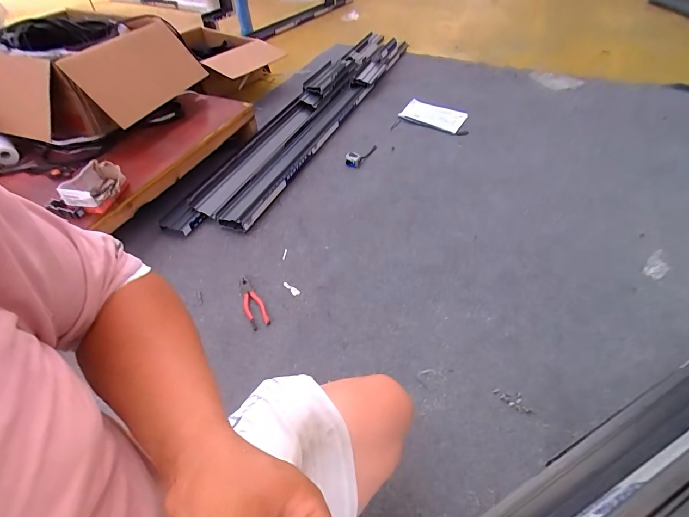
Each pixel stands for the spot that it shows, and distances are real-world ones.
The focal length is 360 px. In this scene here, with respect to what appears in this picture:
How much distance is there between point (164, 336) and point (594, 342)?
103.6cm

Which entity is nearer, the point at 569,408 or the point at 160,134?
the point at 569,408

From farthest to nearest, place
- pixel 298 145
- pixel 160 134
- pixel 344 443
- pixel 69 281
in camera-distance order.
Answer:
1. pixel 298 145
2. pixel 160 134
3. pixel 344 443
4. pixel 69 281

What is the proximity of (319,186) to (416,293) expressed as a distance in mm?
618

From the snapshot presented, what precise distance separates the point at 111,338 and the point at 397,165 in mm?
1339

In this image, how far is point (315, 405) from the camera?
1.719 ft

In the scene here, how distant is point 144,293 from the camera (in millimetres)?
324

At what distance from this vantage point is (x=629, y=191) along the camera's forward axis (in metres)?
1.41

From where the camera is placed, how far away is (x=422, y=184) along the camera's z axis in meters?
1.40

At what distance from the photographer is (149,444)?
0.26m

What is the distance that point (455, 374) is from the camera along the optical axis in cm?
89.3

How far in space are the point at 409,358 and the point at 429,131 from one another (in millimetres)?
1190

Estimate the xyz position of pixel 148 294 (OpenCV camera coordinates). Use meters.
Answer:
(-0.177, 0.033, 0.326)

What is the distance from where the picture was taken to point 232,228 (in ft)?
4.04

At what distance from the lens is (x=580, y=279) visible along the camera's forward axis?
1.09 meters

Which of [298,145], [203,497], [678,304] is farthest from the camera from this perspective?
[298,145]

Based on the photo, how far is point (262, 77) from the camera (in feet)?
6.81

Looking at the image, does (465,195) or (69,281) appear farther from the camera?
(465,195)

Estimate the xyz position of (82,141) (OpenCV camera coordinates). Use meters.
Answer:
(-0.875, -0.391, 1.210)

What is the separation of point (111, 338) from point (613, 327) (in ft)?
3.74

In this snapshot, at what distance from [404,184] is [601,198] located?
0.74 meters

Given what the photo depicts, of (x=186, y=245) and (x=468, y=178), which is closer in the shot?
(x=186, y=245)

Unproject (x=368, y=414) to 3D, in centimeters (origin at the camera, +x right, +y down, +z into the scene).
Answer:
(3.7, 24.4, 56.6)
